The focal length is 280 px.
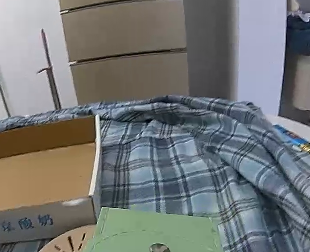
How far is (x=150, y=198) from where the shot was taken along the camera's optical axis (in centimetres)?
26.3

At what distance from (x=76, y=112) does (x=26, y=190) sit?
0.206 m

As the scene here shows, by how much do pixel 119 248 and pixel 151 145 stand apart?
24.0 centimetres

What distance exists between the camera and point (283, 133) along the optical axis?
365mm

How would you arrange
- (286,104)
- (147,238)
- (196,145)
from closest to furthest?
(147,238) → (196,145) → (286,104)

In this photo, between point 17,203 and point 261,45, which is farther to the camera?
point 261,45

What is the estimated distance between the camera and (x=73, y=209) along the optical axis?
0.676 ft

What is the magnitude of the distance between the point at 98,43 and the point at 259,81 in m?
0.792

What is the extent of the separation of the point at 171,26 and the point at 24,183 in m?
1.015

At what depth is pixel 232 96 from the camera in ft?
4.759

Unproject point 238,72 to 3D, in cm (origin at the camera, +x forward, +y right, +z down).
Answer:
(130.9, 40.5, -28.1)

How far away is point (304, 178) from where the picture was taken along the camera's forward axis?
22.4 centimetres

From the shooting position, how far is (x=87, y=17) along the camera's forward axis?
3.695ft

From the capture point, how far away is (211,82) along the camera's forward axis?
1.751m

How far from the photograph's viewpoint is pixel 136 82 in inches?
49.43

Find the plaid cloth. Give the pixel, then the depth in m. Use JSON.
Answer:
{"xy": [290, 203], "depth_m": 0.191}

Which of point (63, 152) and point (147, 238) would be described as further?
point (63, 152)

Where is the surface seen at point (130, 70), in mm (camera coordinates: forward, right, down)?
(1232, -111, -257)
